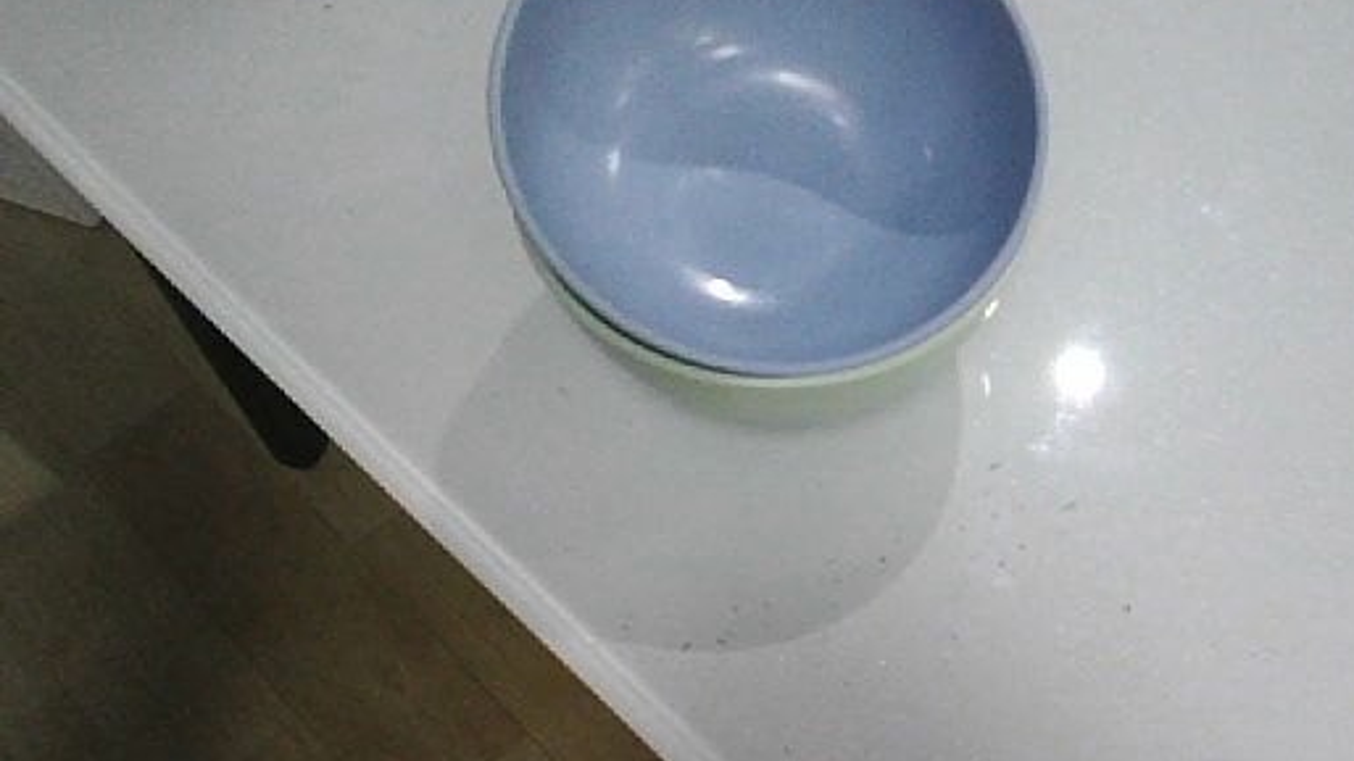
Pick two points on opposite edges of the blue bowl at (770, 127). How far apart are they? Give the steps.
Actual size ≈ 13.3 cm
Opposite edges: (496, 150), (1041, 150)
Size in the image = 1041 - 496 = 545 px
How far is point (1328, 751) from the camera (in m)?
0.329
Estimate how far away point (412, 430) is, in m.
0.360
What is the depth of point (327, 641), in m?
1.096
